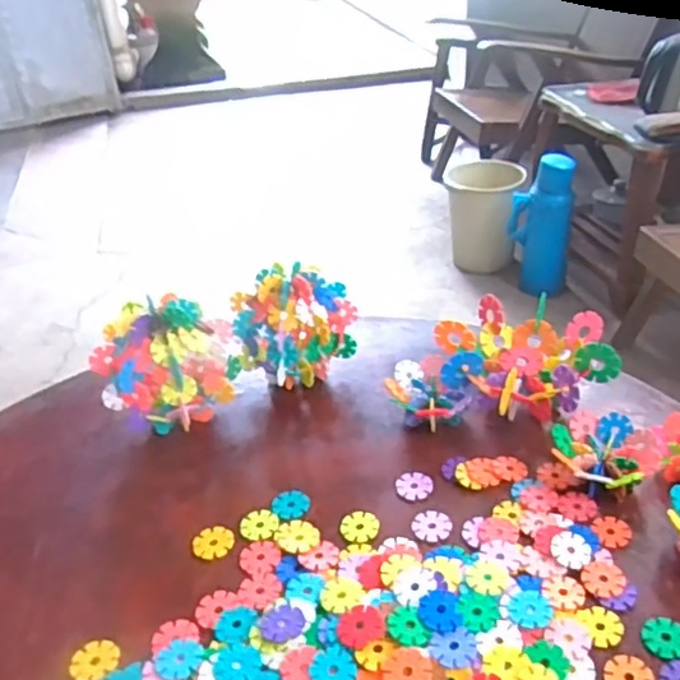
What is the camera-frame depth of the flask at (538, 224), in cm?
184.5
